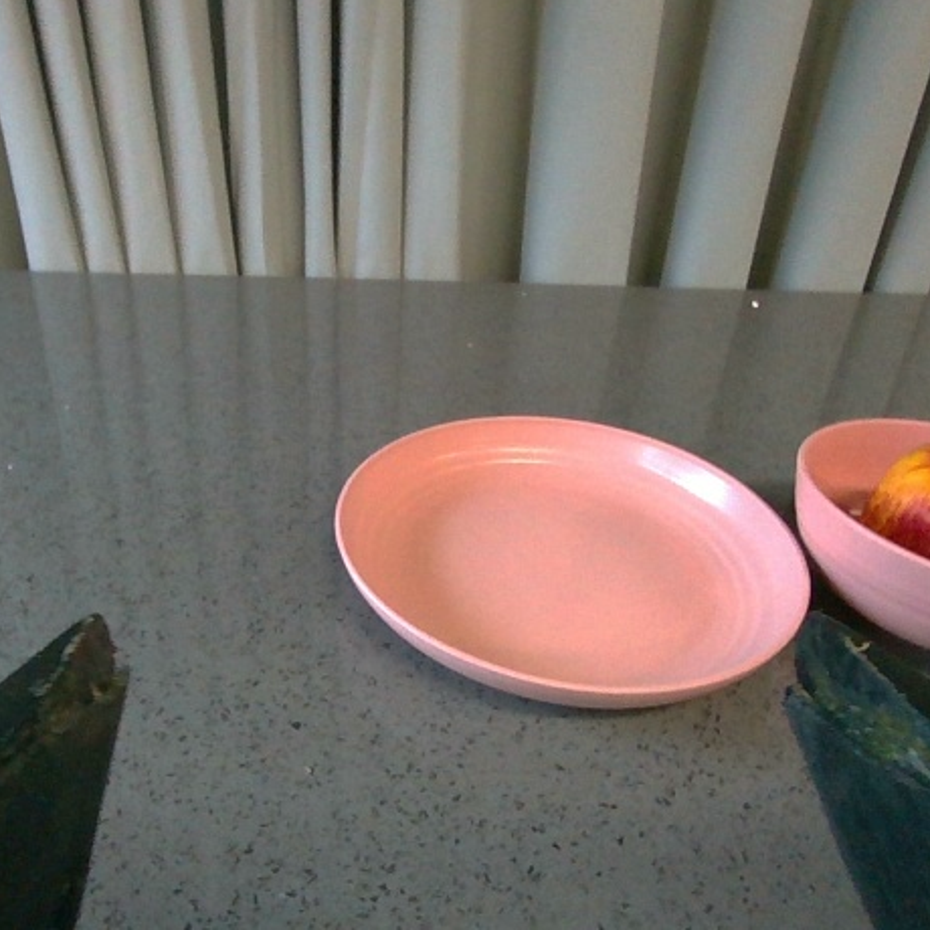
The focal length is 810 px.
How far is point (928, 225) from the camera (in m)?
0.685
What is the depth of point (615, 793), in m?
0.260
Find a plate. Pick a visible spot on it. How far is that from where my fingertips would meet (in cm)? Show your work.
Where the fingertips would meet: pixel (438, 625), depth ≈ 10.2 cm
Plate: pixel (581, 565), depth ≈ 35.9 cm
Forward = object depth - fingertip depth = 35.9 - 10.2 = 25.7 cm
Right of the fingertips ≈ 8.6 cm
Down from the fingertips ≈ 2.7 cm
Total distance = √(forward² + right² + down²) = √(25.7² + 8.6² + 2.7²) = 27.2 cm
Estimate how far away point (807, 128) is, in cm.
68.2
